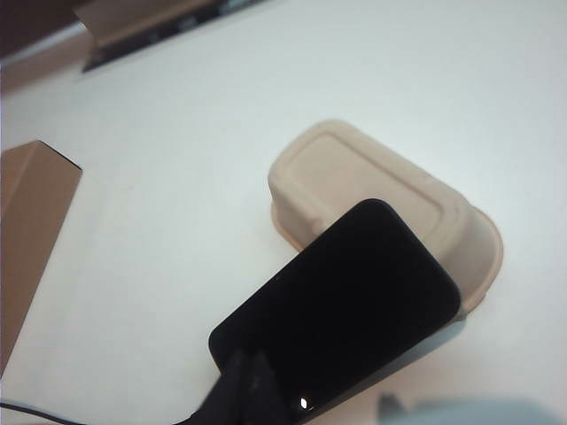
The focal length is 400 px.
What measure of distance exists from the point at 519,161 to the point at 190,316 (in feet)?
0.947

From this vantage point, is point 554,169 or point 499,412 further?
point 554,169

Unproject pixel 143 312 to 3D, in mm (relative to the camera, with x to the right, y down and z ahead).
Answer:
(-132, 92, 369)

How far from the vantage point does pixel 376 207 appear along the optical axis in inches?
9.20

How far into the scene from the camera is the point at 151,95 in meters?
0.553

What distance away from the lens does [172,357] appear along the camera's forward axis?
1.095 ft

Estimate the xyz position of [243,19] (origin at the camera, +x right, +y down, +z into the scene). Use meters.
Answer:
(-0.062, -0.264, 0.557)

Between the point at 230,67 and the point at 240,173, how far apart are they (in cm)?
17.7

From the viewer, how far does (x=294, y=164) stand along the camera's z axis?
318 millimetres

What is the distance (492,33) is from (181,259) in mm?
355

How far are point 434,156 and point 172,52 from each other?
0.429 meters

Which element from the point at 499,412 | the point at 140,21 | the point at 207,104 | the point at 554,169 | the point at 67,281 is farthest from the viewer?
the point at 140,21

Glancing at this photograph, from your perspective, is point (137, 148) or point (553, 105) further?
point (137, 148)

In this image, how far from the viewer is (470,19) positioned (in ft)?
1.268

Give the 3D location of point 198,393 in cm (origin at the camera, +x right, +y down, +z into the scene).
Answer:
(-6.8, 13.9, 30.8)

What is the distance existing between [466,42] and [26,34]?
77.5 cm

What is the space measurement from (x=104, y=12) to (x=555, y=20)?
647 mm

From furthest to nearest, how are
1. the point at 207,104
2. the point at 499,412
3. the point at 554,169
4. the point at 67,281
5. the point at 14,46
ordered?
the point at 14,46, the point at 207,104, the point at 67,281, the point at 554,169, the point at 499,412

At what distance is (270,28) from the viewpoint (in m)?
0.518

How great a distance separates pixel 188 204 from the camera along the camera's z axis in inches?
16.45

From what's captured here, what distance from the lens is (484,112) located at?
33.2 centimetres

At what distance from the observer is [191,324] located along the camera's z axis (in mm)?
343
